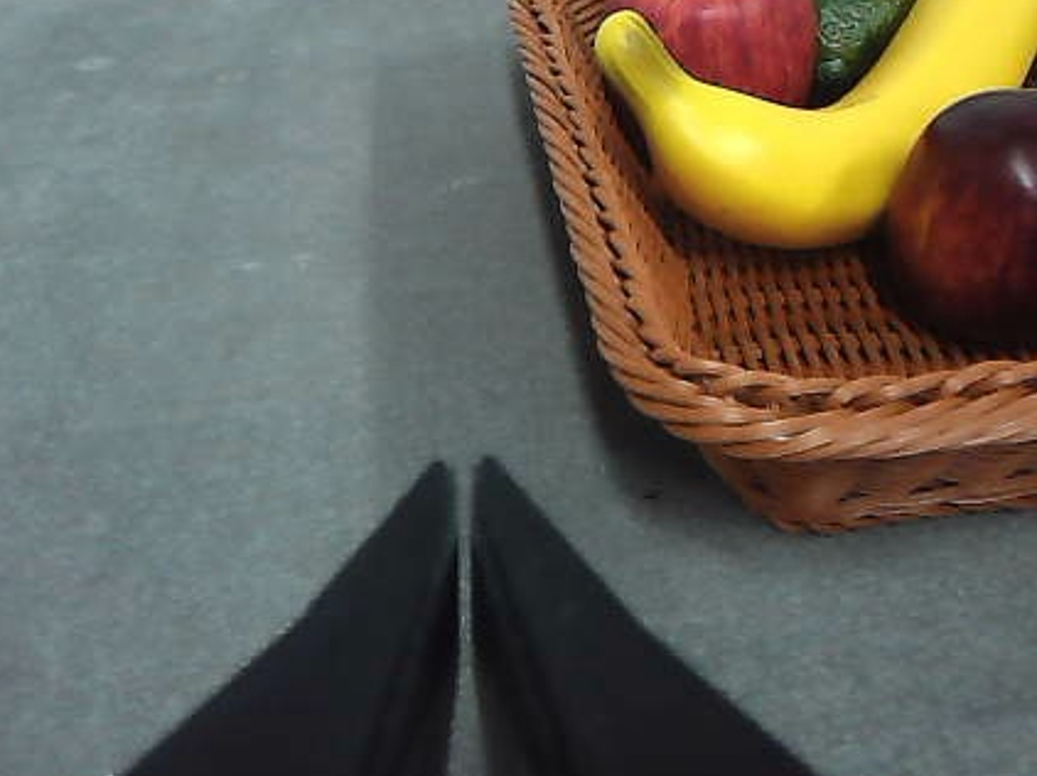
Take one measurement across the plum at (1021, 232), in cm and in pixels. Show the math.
True size ≈ 6.2 cm
Endpoints: (1021, 89), (1021, 342)
Apparent size = 342 − 89 = 253 px
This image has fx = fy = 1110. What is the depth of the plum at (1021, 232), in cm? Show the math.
Depth = focal length × true size / apparent size = 1110 × 6.2 / 253 = 27.2 cm
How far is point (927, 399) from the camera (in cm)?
20.7
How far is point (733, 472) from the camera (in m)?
0.248
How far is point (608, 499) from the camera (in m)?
0.272
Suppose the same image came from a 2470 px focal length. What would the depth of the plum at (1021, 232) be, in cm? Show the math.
Depth = focal length × true size / apparent size = 2470 × 6.2 / 253 = 60.5 cm
